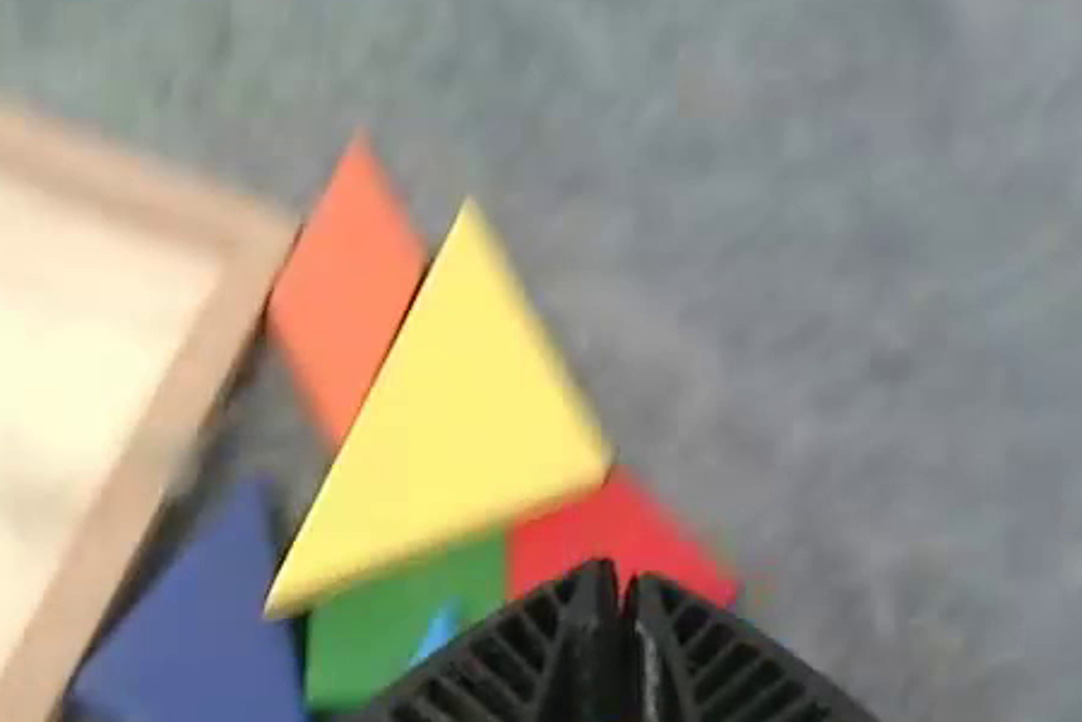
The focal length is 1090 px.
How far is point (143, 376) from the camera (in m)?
0.207
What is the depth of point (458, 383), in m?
0.219
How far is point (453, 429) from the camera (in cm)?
21.5
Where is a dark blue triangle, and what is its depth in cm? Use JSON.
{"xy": [198, 648], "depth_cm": 18.5}
